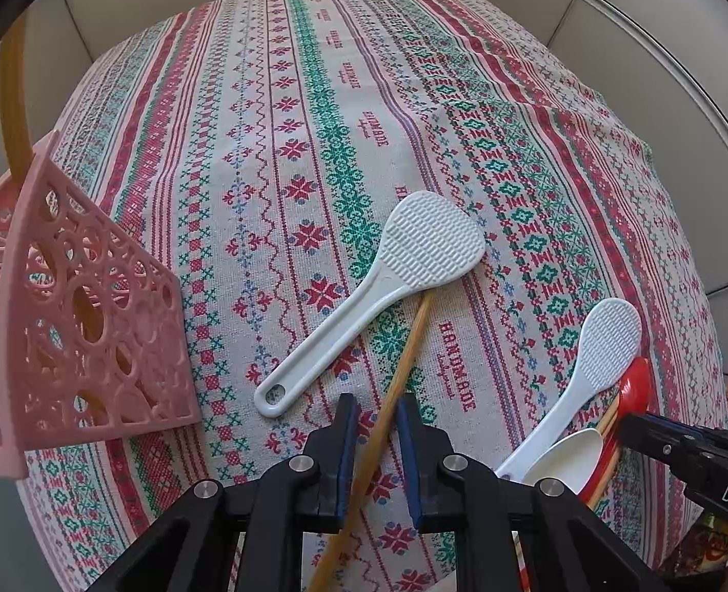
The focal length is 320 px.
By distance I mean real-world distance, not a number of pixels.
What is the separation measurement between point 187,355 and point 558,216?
0.215 metres

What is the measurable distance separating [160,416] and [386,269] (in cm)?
10.8

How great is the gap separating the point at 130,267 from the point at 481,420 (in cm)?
15.7

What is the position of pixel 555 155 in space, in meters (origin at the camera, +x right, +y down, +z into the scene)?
(0.134, -0.104, 0.179)

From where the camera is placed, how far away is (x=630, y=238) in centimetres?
16.6

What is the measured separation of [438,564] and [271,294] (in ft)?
0.491

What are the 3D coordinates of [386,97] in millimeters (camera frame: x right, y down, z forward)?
(14, -139, 189)

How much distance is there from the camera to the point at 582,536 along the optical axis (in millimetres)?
44

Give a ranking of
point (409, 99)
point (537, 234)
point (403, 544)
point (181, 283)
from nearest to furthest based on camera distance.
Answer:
point (403, 544), point (181, 283), point (537, 234), point (409, 99)

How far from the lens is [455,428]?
0.413 feet

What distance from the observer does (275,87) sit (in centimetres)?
18.8

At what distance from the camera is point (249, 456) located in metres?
0.116

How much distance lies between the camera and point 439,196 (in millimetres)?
154

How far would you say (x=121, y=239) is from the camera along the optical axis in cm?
8.5

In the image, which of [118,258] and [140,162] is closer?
[118,258]

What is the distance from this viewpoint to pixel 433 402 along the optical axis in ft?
0.422

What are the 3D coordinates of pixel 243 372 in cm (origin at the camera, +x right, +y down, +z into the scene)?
(-5.2, 3.2, 12.7)

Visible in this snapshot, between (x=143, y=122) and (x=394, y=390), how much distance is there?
0.855 ft

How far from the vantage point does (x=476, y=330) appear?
0.459 ft

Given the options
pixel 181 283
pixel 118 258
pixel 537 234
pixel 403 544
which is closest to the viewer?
pixel 118 258

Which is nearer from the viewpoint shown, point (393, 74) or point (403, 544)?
point (403, 544)

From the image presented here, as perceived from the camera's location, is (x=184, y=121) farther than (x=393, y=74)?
No

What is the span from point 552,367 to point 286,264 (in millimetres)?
140
